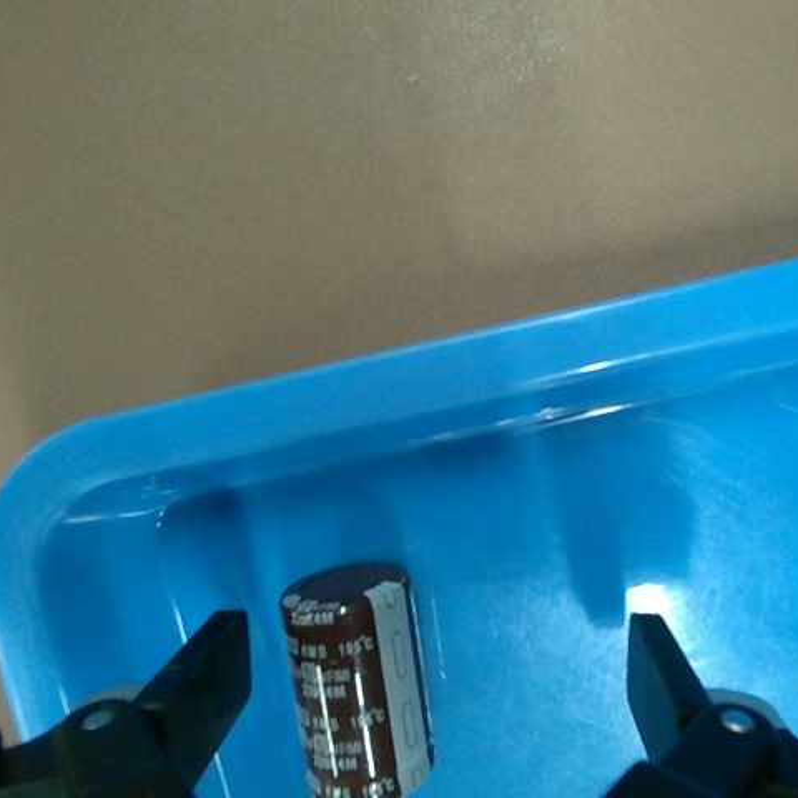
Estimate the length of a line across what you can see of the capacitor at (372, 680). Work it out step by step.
Real size: about 2.8 cm
Endpoints: (295, 692), (422, 673)
Apparent size = sqrt((422 - 295)^2 + (692 - 673)^2) = 128 px
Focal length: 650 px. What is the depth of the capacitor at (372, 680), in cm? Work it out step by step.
Depth = focal length * real size / apparent size = 650 * 2.8 / 128 = 14.2 cm
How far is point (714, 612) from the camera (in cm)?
16.1
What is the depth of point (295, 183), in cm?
15.6
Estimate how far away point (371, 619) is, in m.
0.137
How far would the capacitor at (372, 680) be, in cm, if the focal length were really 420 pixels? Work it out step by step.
Depth = focal length * real size / apparent size = 420 * 2.8 / 128 = 9.2 cm
